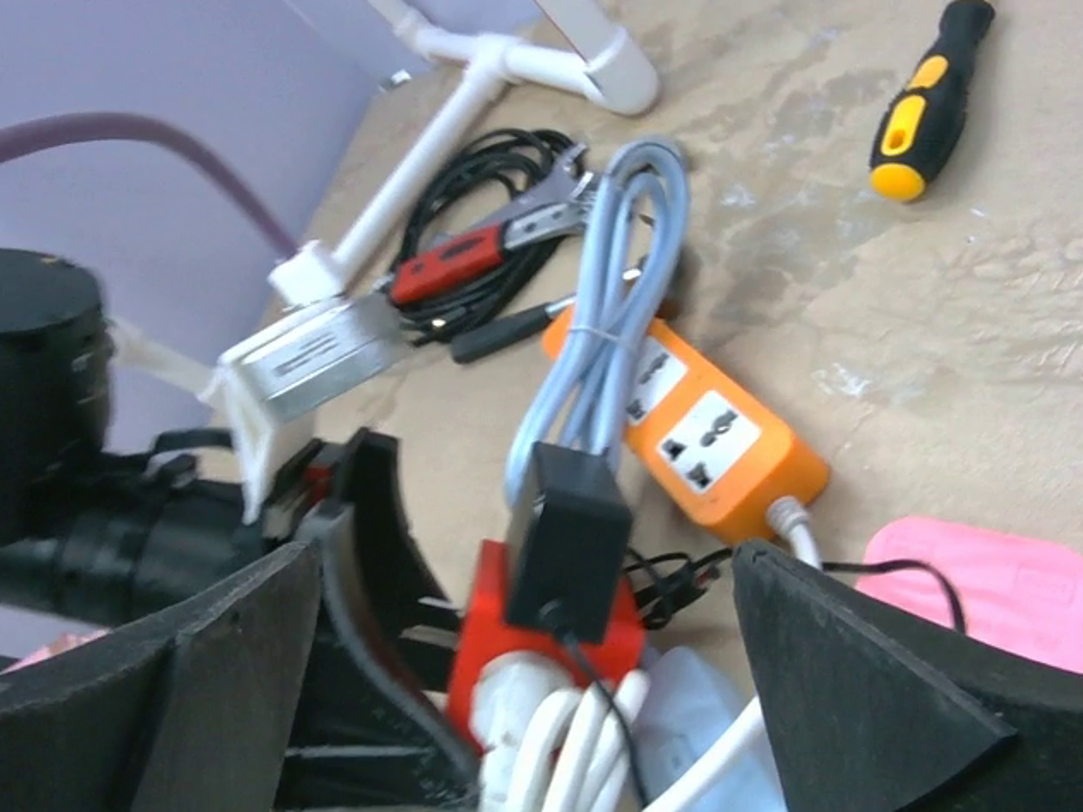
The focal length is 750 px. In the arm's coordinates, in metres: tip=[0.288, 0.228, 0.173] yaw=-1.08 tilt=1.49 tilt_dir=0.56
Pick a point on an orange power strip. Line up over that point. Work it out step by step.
Orange power strip: pixel (727, 458)
Where the gripper would land: (842, 719)
Gap right in the image ≈ -0.009 m
Gap up in the image ≈ 0.090 m
Image right, in the arm's axes = (cos(yaw), sin(yaw)) = (cos(-1.08), sin(-1.08)) = (0.471, -0.882)
Image up, in the arm's axes = (-sin(yaw), cos(yaw)) = (0.882, 0.471)
Move = gap right * image right + gap up * image up = -0.009 * (0.471, -0.882) + 0.090 * (0.882, 0.471) = (0.075, 0.050) m
Goal = tip + move = (0.288, 0.228) + (0.075, 0.050) = (0.363, 0.278) m
Distance to move = sqrt(0.075^2 + 0.050^2) = 0.090 m
Lined up before the move (within 0.02 m)? 0.090 >= 0.02, so no
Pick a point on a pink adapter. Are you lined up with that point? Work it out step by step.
Pink adapter: pixel (1029, 590)
Where the gripper would land: (842, 719)
Gap right in the image ≈ 0.066 m
Gap up in the image ≈ 0.020 m
Image right, in the arm's axes = (cos(yaw), sin(yaw)) = (cos(-1.08), sin(-1.08)) = (0.471, -0.882)
Image up, in the arm's axes = (-sin(yaw), cos(yaw)) = (0.882, 0.471)
Move = gap right * image right + gap up * image up = 0.066 * (0.471, -0.882) + 0.020 * (0.882, 0.471) = (0.049, -0.049) m
Goal = tip + move = (0.288, 0.228) + (0.049, -0.049) = (0.337, 0.179) m
Distance to move = sqrt(0.049^2 + (-0.049)^2) = 0.069 m
Lined up (within 0.02 m)? 0.069 >= 0.02, so no
